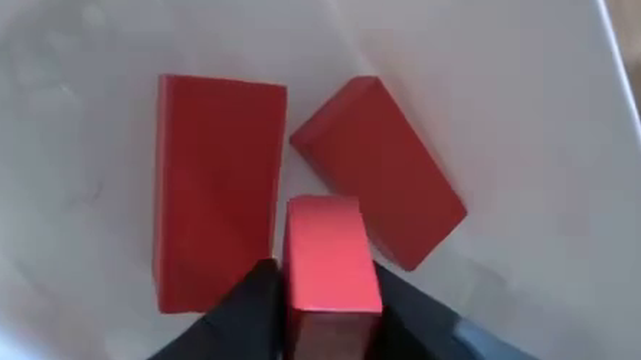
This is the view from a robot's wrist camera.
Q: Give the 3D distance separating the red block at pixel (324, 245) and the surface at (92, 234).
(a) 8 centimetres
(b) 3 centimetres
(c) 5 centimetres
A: a
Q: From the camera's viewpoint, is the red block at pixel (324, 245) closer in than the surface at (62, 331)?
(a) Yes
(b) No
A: a
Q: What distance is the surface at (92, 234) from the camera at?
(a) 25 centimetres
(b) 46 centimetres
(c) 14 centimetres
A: c
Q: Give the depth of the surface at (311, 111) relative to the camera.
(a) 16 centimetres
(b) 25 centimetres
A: a
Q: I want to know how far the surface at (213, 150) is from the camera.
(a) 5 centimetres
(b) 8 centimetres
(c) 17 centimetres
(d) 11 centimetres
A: d
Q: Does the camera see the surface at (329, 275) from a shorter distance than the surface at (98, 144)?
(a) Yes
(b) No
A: a
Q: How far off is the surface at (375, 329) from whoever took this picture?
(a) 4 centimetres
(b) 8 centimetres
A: b
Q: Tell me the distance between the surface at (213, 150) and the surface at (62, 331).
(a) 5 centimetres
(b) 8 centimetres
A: b
